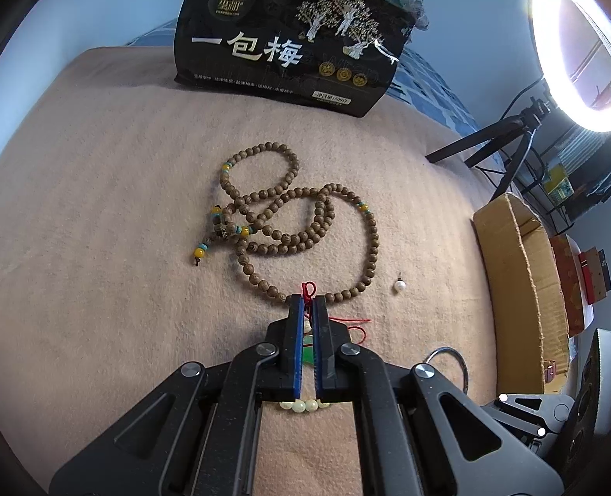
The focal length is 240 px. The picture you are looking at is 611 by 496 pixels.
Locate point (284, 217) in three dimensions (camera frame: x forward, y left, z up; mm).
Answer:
(166, 14, 21)

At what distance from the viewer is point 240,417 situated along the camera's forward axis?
1.93 inches

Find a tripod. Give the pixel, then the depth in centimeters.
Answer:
[499, 144], 24.9 centimeters

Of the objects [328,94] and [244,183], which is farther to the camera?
[328,94]

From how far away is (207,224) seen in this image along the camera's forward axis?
14.5 cm

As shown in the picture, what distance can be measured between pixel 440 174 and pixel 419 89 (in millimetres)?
400

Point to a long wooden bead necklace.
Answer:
(289, 229)

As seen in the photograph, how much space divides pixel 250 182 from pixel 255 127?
66 millimetres

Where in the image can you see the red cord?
[309, 288]

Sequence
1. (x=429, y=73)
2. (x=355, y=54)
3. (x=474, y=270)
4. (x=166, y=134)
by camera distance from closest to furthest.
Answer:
(x=166, y=134) → (x=355, y=54) → (x=474, y=270) → (x=429, y=73)

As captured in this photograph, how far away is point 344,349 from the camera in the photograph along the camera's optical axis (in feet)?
0.263

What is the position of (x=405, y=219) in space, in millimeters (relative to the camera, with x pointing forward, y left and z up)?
(207, -93, 26)

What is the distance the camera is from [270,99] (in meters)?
0.220

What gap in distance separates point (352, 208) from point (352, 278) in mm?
60

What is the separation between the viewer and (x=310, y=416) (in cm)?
11.7

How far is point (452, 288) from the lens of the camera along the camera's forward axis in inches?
7.63

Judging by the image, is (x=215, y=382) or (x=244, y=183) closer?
(x=215, y=382)

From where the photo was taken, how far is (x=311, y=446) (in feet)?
0.352

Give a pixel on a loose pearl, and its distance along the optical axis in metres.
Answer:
(400, 286), 0.171 metres

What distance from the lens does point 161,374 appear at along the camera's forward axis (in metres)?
0.100

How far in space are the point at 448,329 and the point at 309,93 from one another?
0.271m

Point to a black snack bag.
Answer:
[289, 54]
